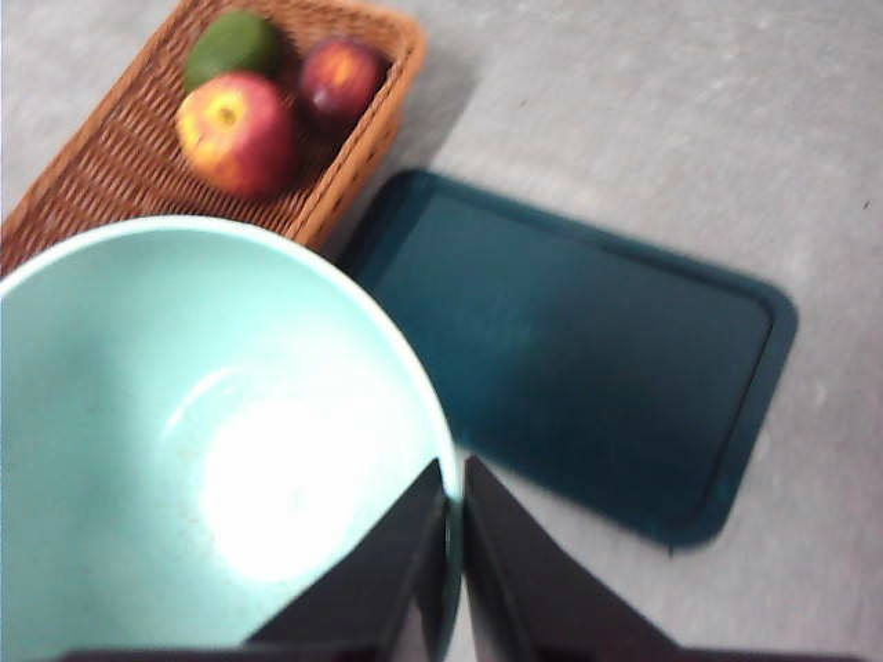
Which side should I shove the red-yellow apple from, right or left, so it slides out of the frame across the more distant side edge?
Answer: Left
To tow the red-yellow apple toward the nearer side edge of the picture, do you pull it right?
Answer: No
